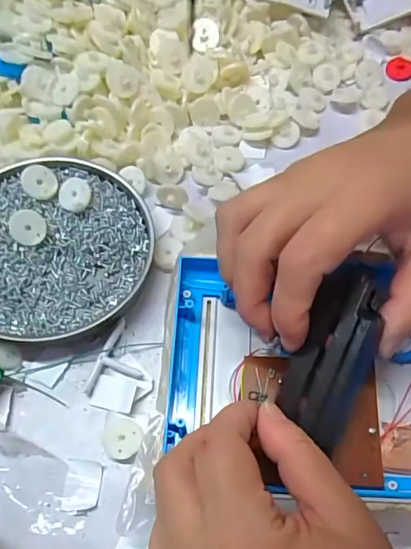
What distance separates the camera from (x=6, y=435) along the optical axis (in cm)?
26.2

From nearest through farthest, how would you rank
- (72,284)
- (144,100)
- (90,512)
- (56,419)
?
(90,512) < (56,419) < (72,284) < (144,100)

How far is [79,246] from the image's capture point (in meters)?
0.323

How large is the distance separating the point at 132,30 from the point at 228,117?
0.319ft

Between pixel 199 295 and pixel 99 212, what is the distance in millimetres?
104

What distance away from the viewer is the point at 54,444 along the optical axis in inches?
10.17

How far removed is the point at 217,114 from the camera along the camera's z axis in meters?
0.385

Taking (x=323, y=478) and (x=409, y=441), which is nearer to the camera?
(x=323, y=478)

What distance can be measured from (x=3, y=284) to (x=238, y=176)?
0.608 ft

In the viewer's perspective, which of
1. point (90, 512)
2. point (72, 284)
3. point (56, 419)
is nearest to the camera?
point (90, 512)

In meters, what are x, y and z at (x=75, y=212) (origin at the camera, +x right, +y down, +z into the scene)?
(-0.088, -0.038, 0.327)

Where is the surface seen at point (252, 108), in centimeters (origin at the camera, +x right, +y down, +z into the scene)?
(3.9, -12.5, 38.4)

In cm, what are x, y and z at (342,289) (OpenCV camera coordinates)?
(6.3, 0.9, 20.5)

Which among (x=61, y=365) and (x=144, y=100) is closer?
(x=61, y=365)

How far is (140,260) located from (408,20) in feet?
1.092

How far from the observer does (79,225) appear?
0.326 meters

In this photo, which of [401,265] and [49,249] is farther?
[49,249]

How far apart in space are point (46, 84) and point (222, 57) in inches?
5.29

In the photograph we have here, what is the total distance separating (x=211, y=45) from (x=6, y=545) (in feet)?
1.271

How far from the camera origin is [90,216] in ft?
1.076

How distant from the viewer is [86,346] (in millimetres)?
293

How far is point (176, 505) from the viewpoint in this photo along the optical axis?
6.02 inches

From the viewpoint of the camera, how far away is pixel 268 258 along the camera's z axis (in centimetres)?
20.4
